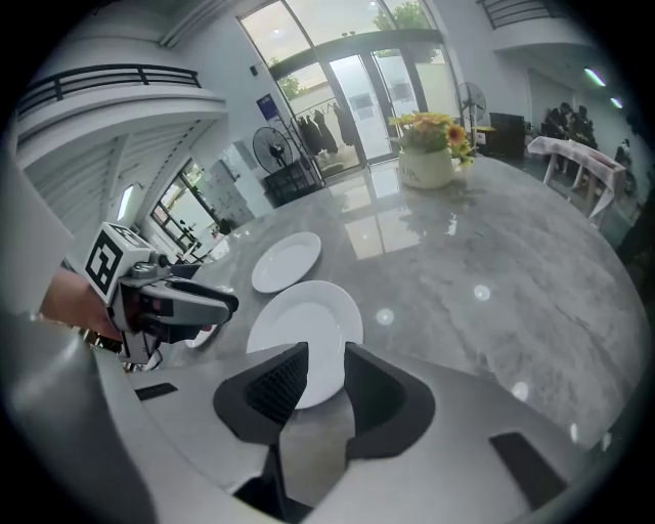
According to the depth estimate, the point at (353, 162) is 3.04 m from the camera.
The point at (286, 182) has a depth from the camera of 2.86 m.
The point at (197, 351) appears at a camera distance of 0.22 m.
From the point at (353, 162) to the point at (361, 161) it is 0.18 m.
